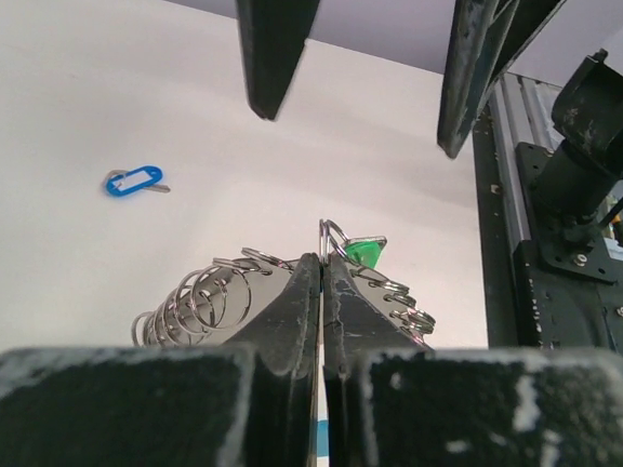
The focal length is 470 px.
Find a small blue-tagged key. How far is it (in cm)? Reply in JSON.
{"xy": [126, 183], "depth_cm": 38.3}
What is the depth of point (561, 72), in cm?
70.1
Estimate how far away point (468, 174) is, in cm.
49.9
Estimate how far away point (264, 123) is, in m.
0.492
